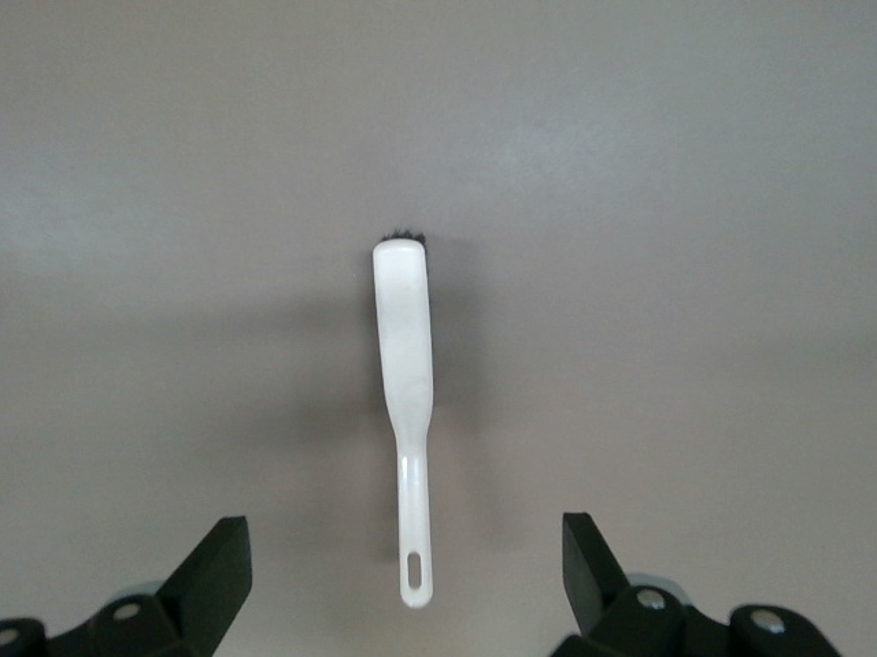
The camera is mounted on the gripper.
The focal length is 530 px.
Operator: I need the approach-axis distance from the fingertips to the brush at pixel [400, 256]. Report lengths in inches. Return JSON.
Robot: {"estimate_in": 9.3}
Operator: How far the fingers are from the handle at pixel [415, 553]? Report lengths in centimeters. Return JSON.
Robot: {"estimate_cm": 29.7}
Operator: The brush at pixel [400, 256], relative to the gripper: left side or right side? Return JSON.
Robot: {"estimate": "left"}
